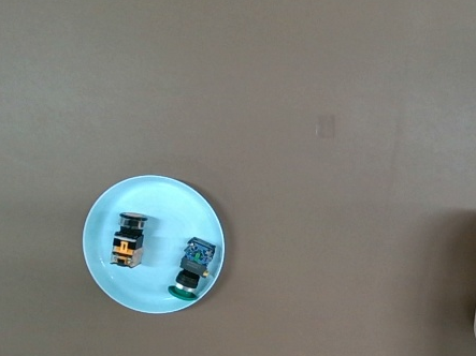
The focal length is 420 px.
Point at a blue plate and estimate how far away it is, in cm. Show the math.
Pixel: (178, 214)
Edges: (83, 244), (224, 244)
Apparent span = 224 − 83 = 141 px
Actual span ≈ 18.5 cm
Depth = focal length × actual span / apparent span = 420 × 18.5 / 141 = 55.1 cm
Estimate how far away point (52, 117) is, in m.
0.533
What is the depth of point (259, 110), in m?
0.536
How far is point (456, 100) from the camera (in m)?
0.537
